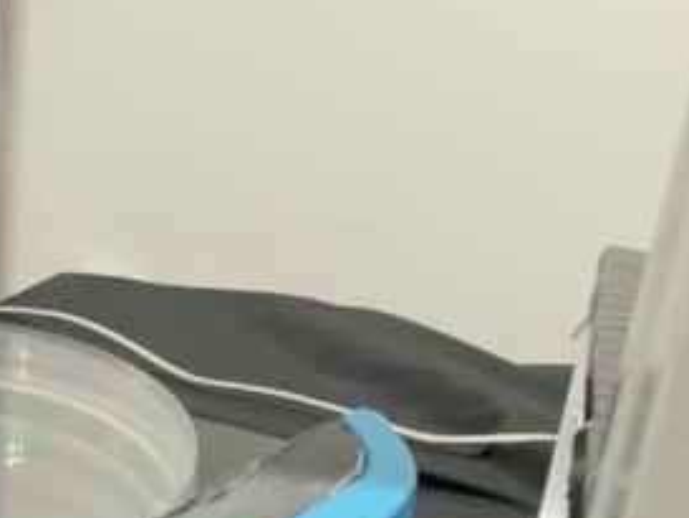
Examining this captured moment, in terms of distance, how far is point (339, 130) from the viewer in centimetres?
78.0

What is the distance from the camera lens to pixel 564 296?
2.553ft

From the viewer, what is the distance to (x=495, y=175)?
0.77m

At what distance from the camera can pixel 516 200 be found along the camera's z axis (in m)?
0.77

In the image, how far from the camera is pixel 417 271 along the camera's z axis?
797 mm

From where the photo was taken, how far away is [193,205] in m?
0.82

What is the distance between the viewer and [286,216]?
808 millimetres

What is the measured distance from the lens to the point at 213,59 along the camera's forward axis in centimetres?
79.0

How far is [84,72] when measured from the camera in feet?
2.66
